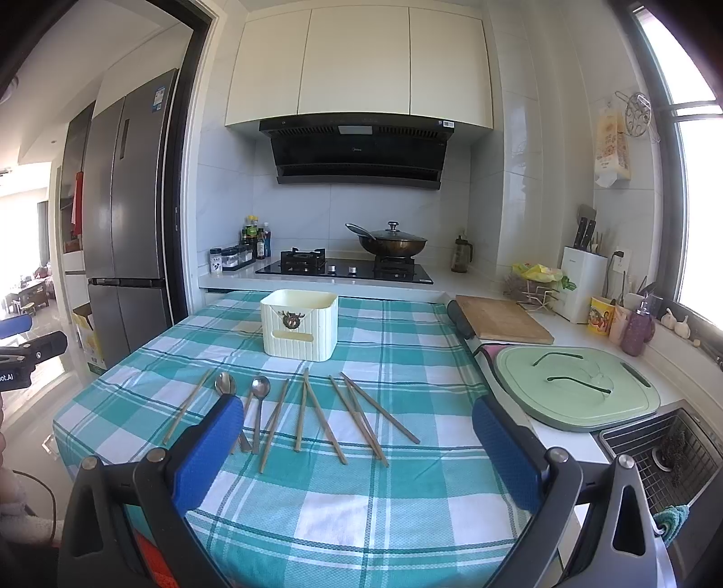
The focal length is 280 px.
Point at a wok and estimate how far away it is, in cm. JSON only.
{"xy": [390, 241], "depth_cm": 113.4}
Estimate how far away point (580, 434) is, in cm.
28.2
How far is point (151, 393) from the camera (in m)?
0.43
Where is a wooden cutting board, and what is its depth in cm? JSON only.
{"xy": [493, 319], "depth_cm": 67.6}
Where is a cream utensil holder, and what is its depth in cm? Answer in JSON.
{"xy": [299, 321], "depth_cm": 57.9}
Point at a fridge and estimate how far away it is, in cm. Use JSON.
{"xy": [124, 253], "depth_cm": 101.8}
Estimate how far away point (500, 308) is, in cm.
76.7
